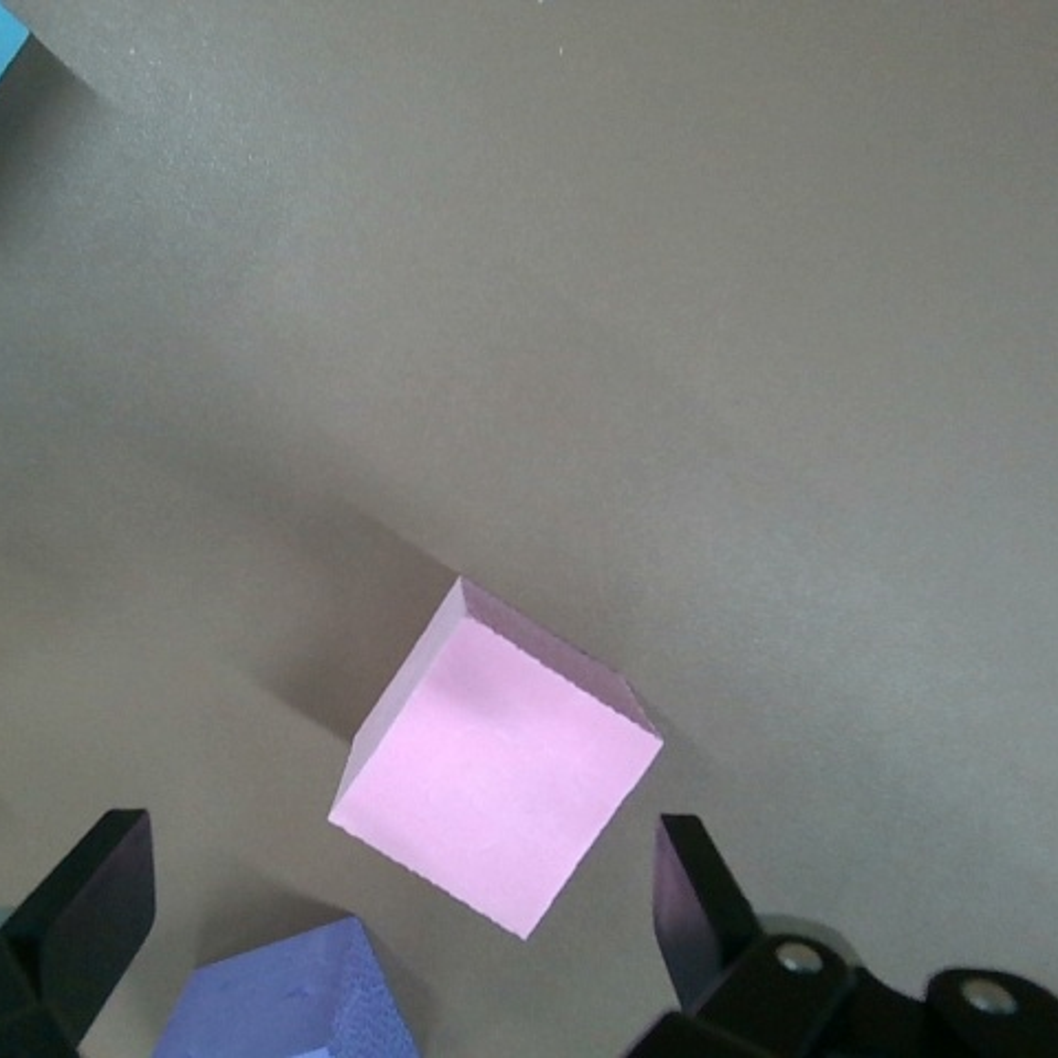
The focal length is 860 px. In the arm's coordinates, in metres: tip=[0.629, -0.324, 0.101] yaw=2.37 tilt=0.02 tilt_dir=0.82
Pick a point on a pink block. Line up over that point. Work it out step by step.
Pink block: at (505, 743)
Where the gripper would land: (415, 769)
Offset right in the image: about 0.022 m
Offset up in the image: about 0.006 m
Image right, in the arm's axes = (cos(yaw), sin(yaw)) = (cos(2.37), sin(2.37)) = (-0.717, 0.697)
Image up, in the arm's axes = (-sin(yaw), cos(yaw)) = (-0.697, -0.717)
Move = offset right * image right + offset up * image up = 0.022 * (-0.717, 0.697) + 0.006 * (-0.697, -0.717) = (-0.020, 0.011) m
Goal = tip + move = (0.629, -0.324) + (-0.020, 0.011) = (0.609, -0.313) m
Length of the move = sqrt((-0.020)^2 + 0.011^2) = 0.023 m
Lined up already (within 0.02 m)? 0.023 >= 0.02, so no
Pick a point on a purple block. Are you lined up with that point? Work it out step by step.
Purple block: at (300, 997)
Where the gripper would land: (415, 769)
Offset right in the image: about -0.037 m
Offset up in the image: about -0.079 m
Image right, in the arm's axes = (cos(yaw), sin(yaw)) = (cos(2.37), sin(2.37)) = (-0.717, 0.697)
Image up, in the arm's axes = (-sin(yaw), cos(yaw)) = (-0.697, -0.717)
Move = offset right * image right + offset up * image up = -0.037 * (-0.717, 0.697) + (-0.079) * (-0.697, -0.717) = (0.082, 0.031) m
Goal = tip + move = (0.629, -0.324) + (0.082, 0.031) = (0.711, -0.293) m
Length of the move = sqrt(0.082^2 + 0.031^2) = 0.088 m
Lined up (within 0.02 m)? 0.088 >= 0.02, so no
